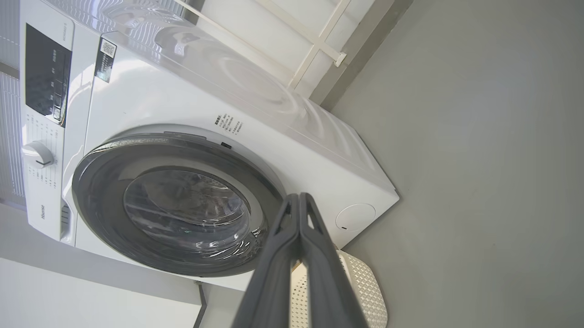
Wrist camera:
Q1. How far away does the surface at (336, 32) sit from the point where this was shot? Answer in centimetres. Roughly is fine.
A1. 106 centimetres

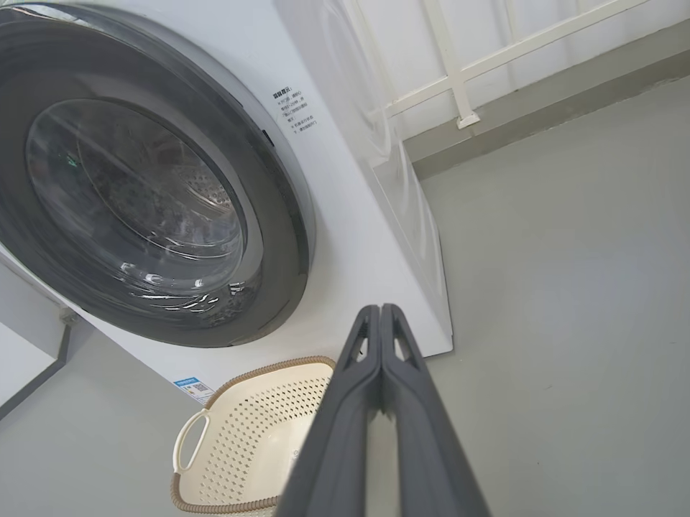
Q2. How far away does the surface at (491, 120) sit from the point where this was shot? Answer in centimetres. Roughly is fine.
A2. 103 centimetres

